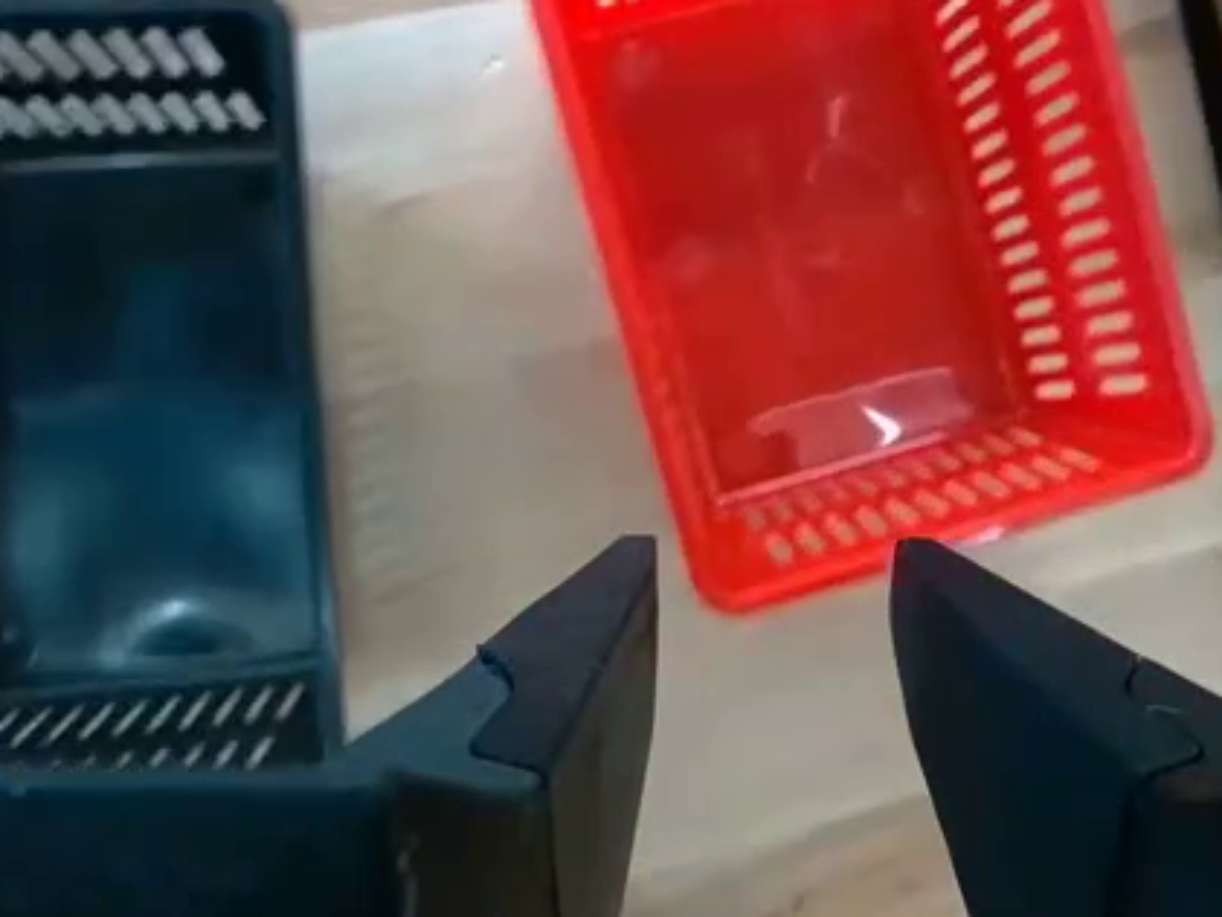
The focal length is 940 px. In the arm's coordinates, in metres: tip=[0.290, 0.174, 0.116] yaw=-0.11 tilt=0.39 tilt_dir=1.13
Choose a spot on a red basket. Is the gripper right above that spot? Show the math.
Red basket: pixel (851, 213)
Where the gripper would land: (706, 526)
Offset right in the picture ≈ 0.045 m
Offset up in the picture ≈ 0.076 m
Picture right, in the arm's axes = (cos(yaw), sin(yaw)) = (cos(-0.11), sin(-0.11)) = (0.994, -0.110)
Picture up, in the arm's axes = (-sin(yaw), cos(yaw)) = (0.110, 0.994)
Move = offset right · picture right + offset up · picture up = 0.045 · (0.994, -0.110) + 0.076 · (0.110, 0.994) = (0.053, 0.071) m
Goal = tip + move = (0.290, 0.174) + (0.053, 0.071) = (0.343, 0.245) m
Length of the move = √(0.053² + 0.071²) = 0.089 m
Lined up (within 0.02 m)? 0.089 ≥ 0.02, so no
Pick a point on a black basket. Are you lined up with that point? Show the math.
Black basket: pixel (50, 369)
Where the gripper would land: (706, 526)
Offset right in the picture ≈ -0.150 m
Offset up in the picture ≈ 0.035 m
Picture right, in the arm's axes = (cos(yaw), sin(yaw)) = (cos(-0.11), sin(-0.11)) = (0.994, -0.110)
Picture up, in the arm's axes = (-sin(yaw), cos(yaw)) = (0.110, 0.994)
Move = offset right · picture right + offset up · picture up = -0.150 · (0.994, -0.110) + 0.035 · (0.110, 0.994) = (-0.145, 0.051) m
Goal = tip + move = (0.290, 0.174) + (-0.145, 0.051) = (0.145, 0.225) m
Length of the move = √((-0.145)² + 0.051²) = 0.154 m
Lined up (within 0.02 m)? 0.154 ≥ 0.02, so no
